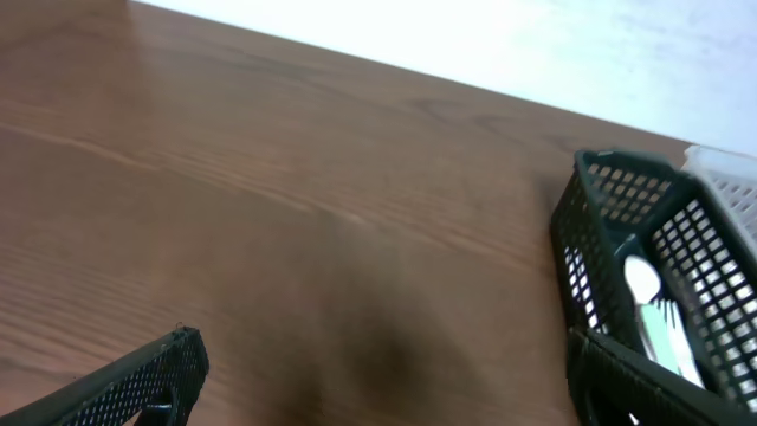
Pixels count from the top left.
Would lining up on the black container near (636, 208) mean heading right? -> Yep
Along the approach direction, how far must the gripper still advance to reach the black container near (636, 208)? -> 11 inches
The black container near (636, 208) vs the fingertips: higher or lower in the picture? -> Higher
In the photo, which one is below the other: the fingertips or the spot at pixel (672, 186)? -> The fingertips
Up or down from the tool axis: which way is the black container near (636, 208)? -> Down
